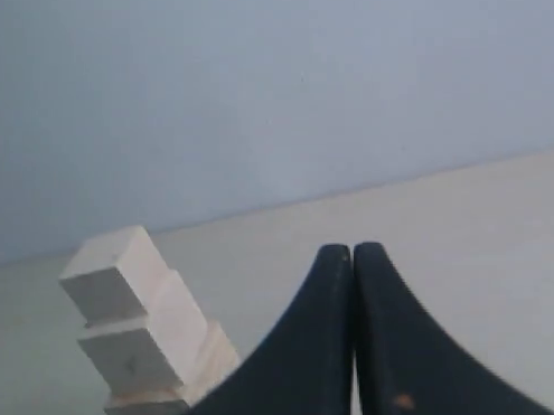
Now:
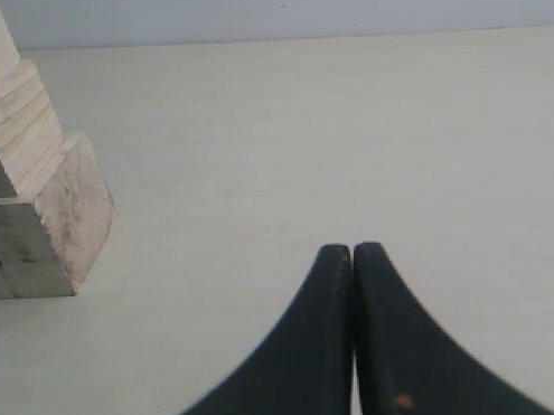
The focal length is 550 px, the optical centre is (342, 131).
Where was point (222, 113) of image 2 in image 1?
hidden
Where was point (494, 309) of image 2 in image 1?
out of view
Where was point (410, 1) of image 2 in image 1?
[536, 124]
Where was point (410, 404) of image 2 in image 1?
on the gripper
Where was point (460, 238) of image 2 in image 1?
out of view
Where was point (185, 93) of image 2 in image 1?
hidden
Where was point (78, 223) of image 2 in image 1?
out of view
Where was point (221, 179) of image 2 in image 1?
hidden
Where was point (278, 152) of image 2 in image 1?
hidden
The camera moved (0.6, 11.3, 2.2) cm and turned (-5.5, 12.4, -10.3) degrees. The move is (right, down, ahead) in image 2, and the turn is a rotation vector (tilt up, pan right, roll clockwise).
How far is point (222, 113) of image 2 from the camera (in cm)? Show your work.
Same point in image 1: hidden, so can't triangulate
Estimated depth ≈ 54.8 cm
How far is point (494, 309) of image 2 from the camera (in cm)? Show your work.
Same point in image 1: out of view, so can't triangulate
Estimated depth ≈ 33.1 cm
